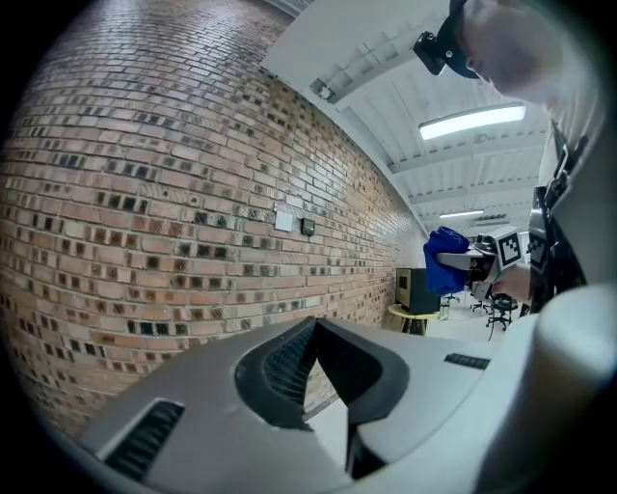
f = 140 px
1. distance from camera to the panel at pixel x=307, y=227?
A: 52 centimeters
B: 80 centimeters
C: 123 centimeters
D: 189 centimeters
B
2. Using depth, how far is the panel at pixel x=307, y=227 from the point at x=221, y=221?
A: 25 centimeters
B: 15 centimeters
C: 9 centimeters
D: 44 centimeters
D
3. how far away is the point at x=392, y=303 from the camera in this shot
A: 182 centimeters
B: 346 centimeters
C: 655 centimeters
A
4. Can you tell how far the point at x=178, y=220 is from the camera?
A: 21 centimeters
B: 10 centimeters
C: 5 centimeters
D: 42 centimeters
D
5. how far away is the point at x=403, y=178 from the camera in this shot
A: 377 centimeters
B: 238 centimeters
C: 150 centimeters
B
